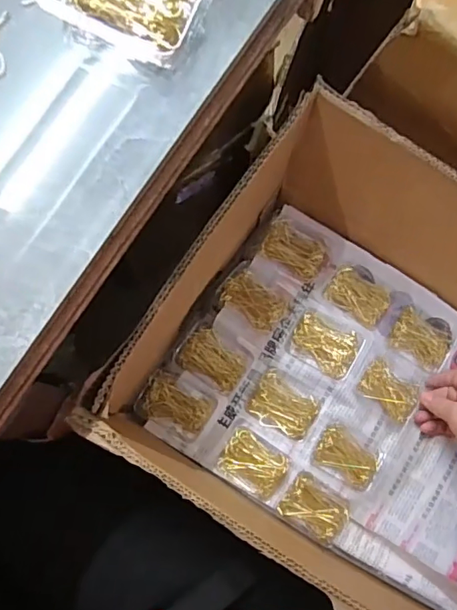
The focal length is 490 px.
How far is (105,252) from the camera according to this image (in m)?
0.323

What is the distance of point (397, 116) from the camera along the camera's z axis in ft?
1.725

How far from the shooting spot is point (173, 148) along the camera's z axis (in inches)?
13.19

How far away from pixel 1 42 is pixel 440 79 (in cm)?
35.4

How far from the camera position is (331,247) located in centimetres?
58.8

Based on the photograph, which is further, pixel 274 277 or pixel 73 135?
pixel 274 277

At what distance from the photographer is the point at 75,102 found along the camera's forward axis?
0.337 metres

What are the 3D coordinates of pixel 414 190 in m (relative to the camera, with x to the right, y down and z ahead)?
(0.169, -0.098, 0.453)

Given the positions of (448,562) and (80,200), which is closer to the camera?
(80,200)

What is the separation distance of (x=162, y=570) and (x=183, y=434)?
16.1 centimetres

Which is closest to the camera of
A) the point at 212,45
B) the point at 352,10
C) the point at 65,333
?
the point at 65,333

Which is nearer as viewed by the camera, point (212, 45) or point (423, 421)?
point (212, 45)

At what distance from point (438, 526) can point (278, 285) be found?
339mm

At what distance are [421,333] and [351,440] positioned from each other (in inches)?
6.01

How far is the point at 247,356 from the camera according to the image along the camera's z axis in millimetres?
560

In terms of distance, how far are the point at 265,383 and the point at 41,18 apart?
0.355m

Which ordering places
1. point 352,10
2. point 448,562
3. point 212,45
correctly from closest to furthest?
1. point 212,45
2. point 448,562
3. point 352,10

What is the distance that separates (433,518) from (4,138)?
53.3cm

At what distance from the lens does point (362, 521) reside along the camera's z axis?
517mm

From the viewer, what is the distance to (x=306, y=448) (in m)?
0.529

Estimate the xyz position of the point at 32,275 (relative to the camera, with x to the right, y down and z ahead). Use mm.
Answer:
(-112, -12, 309)

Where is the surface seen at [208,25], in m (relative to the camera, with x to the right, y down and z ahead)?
(-0.009, -0.168, 0.352)

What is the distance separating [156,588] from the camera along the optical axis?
408 millimetres
